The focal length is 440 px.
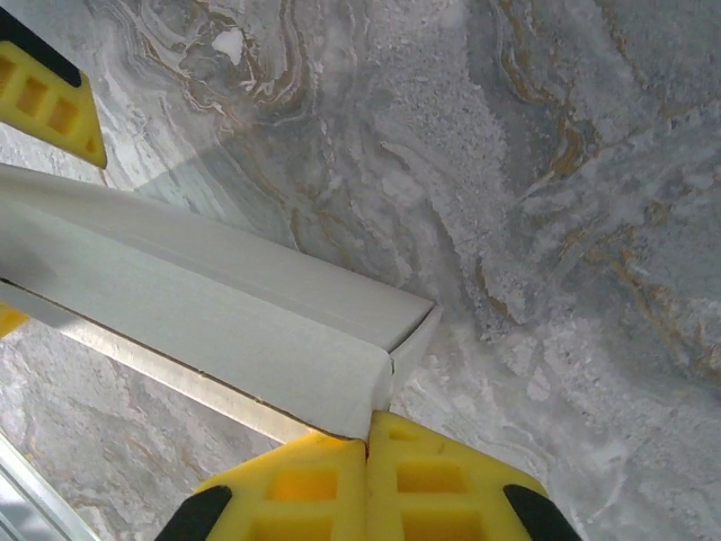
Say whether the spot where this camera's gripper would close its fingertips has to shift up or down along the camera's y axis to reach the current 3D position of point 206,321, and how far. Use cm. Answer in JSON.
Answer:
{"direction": "up", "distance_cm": 2.4}

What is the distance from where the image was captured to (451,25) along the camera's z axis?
9.09 inches

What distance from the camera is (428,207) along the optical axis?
0.769 ft

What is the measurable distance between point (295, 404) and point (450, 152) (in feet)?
0.601

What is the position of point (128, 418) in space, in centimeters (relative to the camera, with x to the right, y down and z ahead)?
(-14.5, 9.2, 27.2)

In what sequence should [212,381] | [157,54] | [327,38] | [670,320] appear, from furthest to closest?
[157,54], [327,38], [670,320], [212,381]

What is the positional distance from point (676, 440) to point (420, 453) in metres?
0.206

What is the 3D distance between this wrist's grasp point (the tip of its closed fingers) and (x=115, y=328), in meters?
0.060

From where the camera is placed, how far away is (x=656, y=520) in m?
0.214

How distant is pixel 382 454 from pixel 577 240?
0.611ft

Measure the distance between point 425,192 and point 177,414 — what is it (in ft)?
0.645

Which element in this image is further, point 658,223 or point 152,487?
point 152,487

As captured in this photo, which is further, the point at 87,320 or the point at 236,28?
the point at 236,28

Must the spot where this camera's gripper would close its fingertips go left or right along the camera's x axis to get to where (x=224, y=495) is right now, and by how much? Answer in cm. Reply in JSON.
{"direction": "left", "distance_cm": 2.1}

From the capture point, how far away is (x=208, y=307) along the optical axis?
0.322ft

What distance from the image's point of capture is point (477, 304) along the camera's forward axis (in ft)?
0.754

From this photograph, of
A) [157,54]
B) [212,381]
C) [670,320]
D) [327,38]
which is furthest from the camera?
[157,54]

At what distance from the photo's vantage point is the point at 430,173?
0.234m

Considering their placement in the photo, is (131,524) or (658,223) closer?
(658,223)

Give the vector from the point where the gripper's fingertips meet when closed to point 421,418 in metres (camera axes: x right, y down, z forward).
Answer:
(0.031, 0.044, 0.143)

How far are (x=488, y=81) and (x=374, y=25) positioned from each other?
0.070 meters

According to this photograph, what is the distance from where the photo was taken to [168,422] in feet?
0.873

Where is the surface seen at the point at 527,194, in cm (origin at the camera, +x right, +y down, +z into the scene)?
(8.5, -3.9, 22.4)

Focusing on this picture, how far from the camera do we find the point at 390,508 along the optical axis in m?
0.059

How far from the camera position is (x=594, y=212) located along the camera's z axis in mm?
218

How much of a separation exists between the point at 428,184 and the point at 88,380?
0.243 metres

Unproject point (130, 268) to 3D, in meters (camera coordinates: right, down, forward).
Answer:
(-0.056, -0.001, 0.106)
